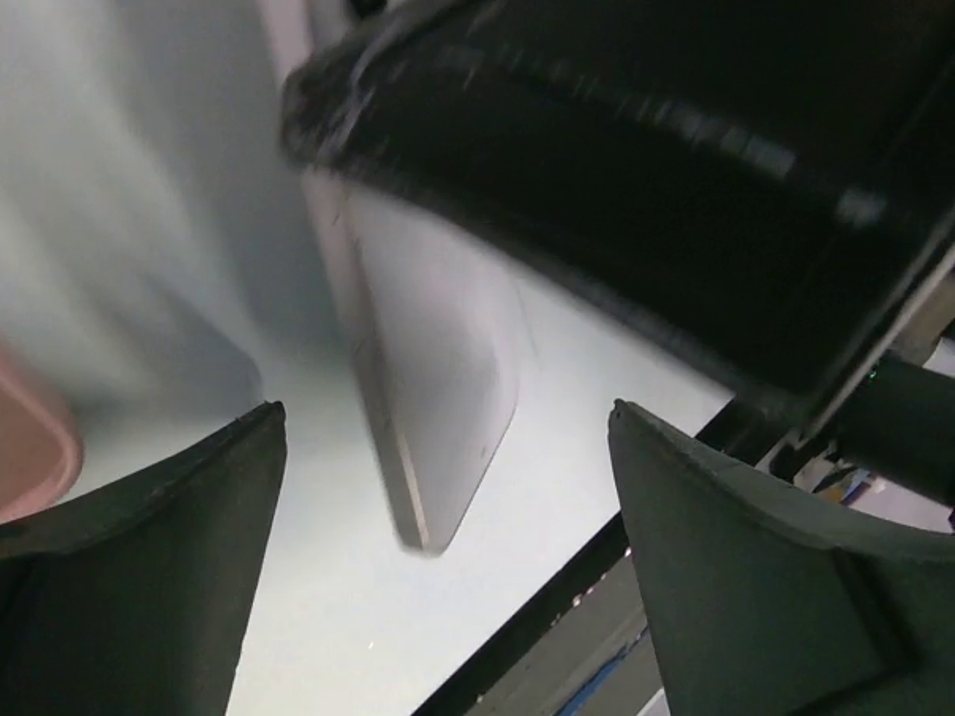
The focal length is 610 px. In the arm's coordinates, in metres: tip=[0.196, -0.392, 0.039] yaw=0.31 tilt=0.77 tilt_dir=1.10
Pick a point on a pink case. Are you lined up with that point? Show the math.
Pink case: at (11, 446)
Going straight down, the gripper lands at: (443, 404)
Gap right in the picture: about -0.088 m
Gap up in the picture: about 0.005 m, after correcting for the viewing angle (in raw pixels, the point is below the landing spot)
Picture right, in the arm's axes = (cos(yaw), sin(yaw)) = (cos(0.31), sin(0.31)) = (0.952, 0.305)
Picture up, in the arm's axes = (-sin(yaw), cos(yaw)) = (-0.305, 0.952)
Move = gap right * picture right + gap up * picture up = -0.088 * (0.952, 0.305) + 0.005 * (-0.305, 0.952) = (-0.085, -0.022) m
Goal = tip + move = (0.196, -0.392) + (-0.085, -0.022) = (0.111, -0.414) m
Distance to move = sqrt((-0.085)^2 + (-0.022)^2) = 0.088 m
Lined up (within 0.02 m)? 0.088 >= 0.02, so no
